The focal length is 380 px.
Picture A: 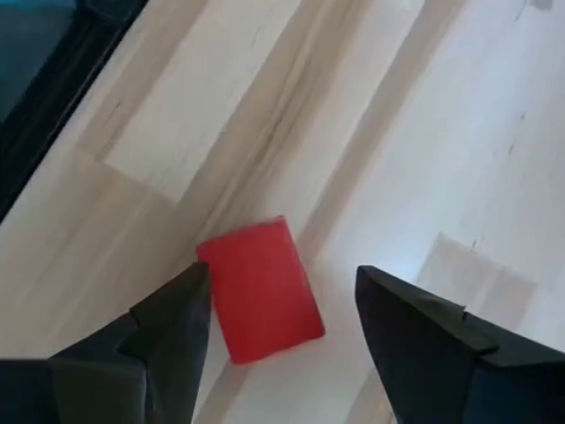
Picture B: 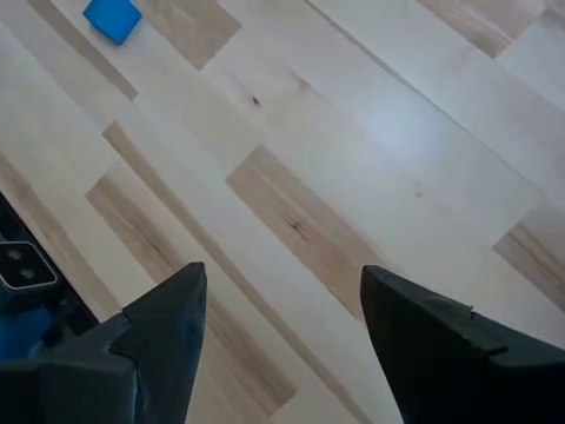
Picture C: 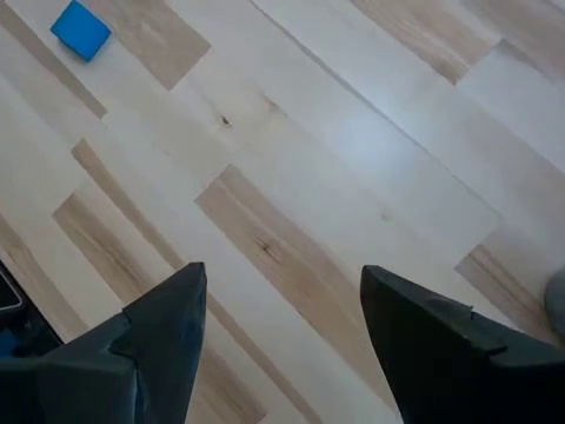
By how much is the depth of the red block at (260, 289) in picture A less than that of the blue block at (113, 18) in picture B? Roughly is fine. 7 inches
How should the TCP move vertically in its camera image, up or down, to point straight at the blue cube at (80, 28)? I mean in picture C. up
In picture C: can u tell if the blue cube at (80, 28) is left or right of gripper left
